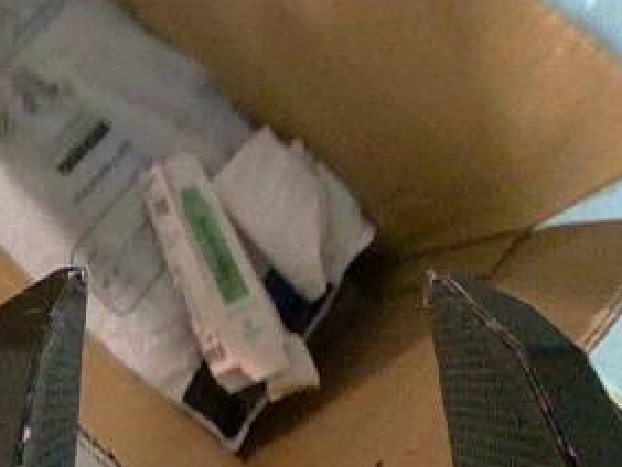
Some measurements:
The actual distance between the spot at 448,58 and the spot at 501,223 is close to 0.111 m.
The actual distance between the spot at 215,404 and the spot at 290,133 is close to 0.165 m.
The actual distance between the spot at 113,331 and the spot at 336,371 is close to 0.128 m.
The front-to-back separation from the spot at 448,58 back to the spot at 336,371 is 0.153 m.
